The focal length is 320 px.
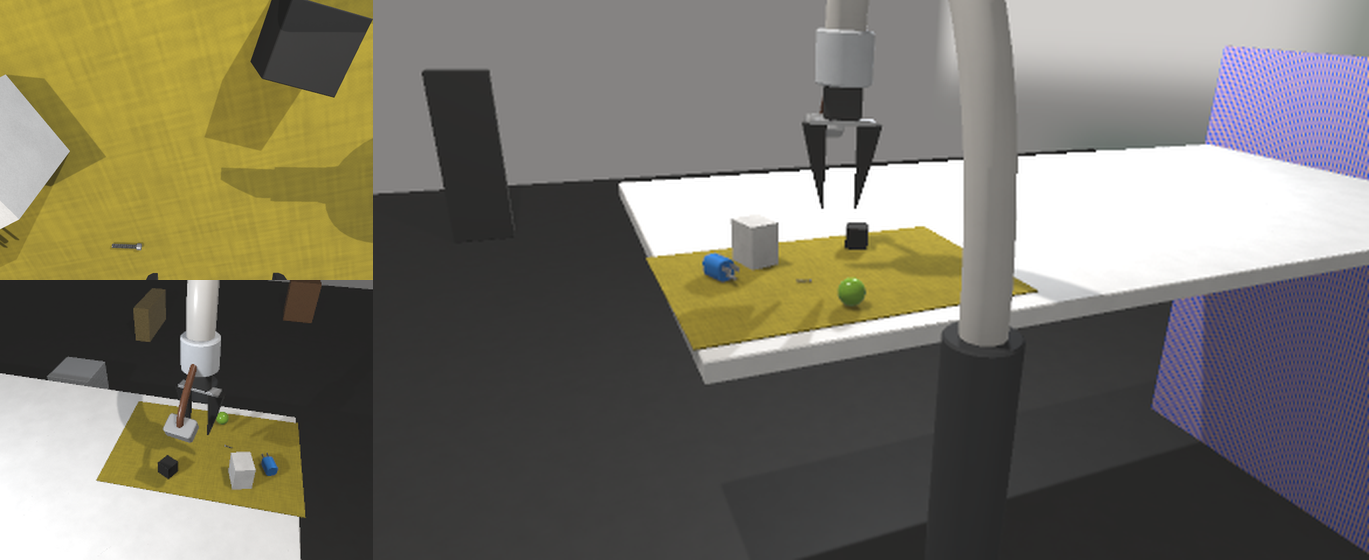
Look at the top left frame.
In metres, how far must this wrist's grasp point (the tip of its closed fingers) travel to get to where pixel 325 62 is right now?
0.097

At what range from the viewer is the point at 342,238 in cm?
21.4

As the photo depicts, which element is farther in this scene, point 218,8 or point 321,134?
point 321,134

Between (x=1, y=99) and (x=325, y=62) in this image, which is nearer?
(x=325, y=62)

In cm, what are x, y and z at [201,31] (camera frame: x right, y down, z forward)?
(0.8, -5.4, 15.7)

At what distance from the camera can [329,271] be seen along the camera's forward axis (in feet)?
0.752

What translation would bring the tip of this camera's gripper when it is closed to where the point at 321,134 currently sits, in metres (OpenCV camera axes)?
(0.066, -0.056, 0.062)

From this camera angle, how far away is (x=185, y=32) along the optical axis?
0.516 ft

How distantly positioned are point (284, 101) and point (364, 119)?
0.046 meters

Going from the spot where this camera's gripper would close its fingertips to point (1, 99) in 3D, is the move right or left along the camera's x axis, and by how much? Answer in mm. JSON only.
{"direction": "left", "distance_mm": 103}

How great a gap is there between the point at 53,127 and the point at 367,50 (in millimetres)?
174

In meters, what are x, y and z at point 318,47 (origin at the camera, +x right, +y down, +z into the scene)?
(0.053, -0.037, 0.127)

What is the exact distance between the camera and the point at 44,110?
17.8cm

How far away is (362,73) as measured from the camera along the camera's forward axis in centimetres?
16.4

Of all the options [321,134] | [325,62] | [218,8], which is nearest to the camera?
[325,62]

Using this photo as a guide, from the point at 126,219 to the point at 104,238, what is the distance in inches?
0.95

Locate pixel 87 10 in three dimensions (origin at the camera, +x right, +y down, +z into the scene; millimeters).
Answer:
(-48, -63, 154)

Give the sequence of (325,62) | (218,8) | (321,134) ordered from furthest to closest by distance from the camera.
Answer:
(321,134)
(218,8)
(325,62)

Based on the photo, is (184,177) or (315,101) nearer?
(315,101)

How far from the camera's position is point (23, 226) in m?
0.218

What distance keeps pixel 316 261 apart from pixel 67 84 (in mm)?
203

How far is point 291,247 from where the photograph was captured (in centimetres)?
21.9

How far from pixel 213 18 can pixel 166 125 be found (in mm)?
62

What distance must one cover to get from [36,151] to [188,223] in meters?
0.105

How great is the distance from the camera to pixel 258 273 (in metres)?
0.232

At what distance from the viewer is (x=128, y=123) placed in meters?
0.180
